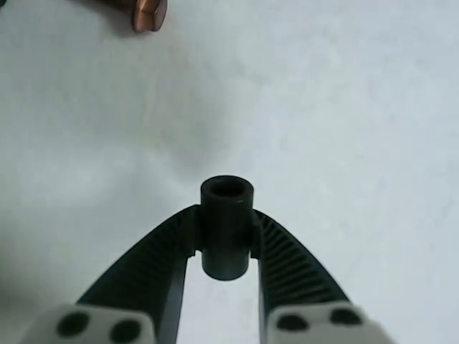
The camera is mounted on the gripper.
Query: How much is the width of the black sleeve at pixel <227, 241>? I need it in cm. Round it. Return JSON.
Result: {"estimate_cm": 2}
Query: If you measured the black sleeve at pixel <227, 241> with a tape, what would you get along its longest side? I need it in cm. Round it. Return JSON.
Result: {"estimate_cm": 4}
